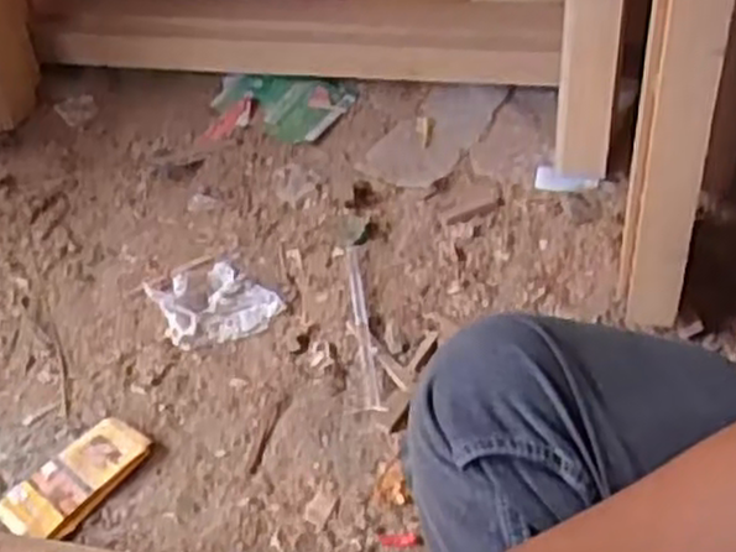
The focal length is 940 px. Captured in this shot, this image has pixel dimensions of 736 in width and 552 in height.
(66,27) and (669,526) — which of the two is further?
(66,27)

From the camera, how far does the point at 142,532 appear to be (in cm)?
74.7

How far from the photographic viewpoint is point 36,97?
1.107m

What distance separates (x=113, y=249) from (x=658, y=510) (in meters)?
0.705

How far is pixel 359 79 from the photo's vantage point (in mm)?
1097

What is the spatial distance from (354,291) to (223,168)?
24.2 cm

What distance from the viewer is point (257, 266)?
0.946 meters

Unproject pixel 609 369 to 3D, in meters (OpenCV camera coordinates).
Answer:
(0.128, 0.049, 0.500)

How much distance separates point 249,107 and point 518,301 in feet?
1.392

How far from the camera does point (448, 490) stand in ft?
1.629

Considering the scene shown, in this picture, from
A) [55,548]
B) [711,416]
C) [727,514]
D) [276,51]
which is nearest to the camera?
[727,514]

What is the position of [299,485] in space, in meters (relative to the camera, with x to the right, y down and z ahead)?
(-0.055, 0.170, 0.767)

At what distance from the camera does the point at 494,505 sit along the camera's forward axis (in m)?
0.480

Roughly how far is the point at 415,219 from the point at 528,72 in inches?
9.04

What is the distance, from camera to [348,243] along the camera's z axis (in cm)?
95.4

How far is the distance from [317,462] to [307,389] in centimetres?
7.9

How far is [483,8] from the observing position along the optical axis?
110.8 cm

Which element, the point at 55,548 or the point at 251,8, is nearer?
the point at 55,548

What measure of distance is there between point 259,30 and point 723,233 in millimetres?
566

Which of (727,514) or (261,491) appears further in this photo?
(261,491)

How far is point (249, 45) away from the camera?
43.28 inches

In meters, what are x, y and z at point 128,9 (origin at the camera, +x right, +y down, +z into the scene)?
(-0.287, -0.319, 1.127)

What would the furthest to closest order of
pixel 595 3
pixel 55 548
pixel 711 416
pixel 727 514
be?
1. pixel 595 3
2. pixel 55 548
3. pixel 711 416
4. pixel 727 514
